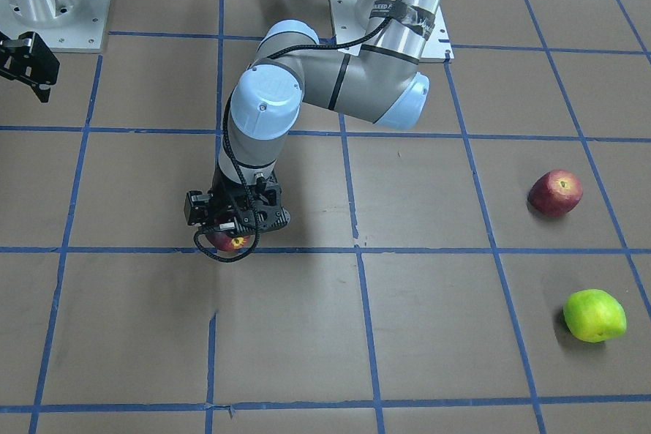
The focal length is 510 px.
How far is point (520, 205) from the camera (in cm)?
92.0
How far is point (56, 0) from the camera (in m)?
1.031
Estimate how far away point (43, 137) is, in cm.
94.6
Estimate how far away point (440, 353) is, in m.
0.788
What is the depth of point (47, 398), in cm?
73.1
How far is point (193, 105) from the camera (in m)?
0.996
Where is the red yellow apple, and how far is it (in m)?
(556, 192), 0.868 m
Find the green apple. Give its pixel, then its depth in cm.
(592, 316), 75.8 cm
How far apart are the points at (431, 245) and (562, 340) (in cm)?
24.1
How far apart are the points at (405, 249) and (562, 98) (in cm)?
50.5
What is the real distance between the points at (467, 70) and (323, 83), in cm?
59.1
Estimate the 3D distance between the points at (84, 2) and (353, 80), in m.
0.719
